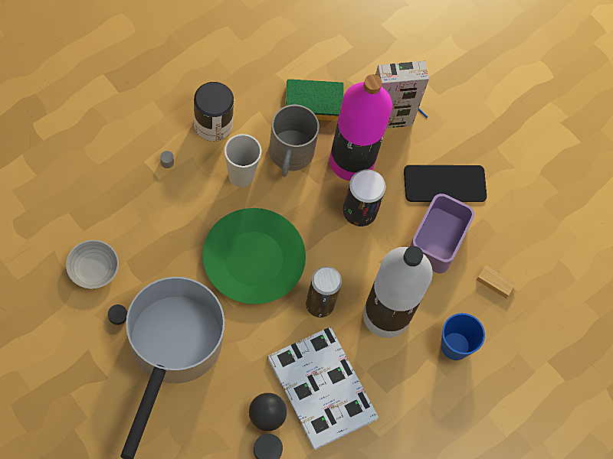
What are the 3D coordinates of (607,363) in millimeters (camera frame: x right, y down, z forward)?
(553, 247, 2256)

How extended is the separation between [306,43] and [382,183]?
1.310 feet

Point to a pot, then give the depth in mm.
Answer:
(171, 340), 2201 mm

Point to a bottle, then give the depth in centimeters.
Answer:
(397, 291), 202.3 centimeters

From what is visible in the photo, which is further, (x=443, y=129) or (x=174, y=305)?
(x=443, y=129)

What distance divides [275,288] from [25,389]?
0.478 m

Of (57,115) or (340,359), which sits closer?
(340,359)

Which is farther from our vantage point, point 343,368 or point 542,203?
point 542,203

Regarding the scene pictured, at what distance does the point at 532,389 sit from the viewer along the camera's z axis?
2225 mm

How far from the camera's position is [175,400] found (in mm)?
2164

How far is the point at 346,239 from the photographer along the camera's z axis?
7.570ft

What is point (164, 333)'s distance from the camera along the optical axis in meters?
2.205

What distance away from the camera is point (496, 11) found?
99.51 inches

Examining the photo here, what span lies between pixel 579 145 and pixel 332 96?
500mm

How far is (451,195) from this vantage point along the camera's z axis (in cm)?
235.1

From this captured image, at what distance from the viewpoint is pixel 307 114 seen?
2302 millimetres

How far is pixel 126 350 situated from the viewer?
2.191m

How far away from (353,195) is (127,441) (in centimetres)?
59.3

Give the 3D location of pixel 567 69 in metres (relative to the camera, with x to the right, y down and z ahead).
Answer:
(0.530, -0.324, 2.488)
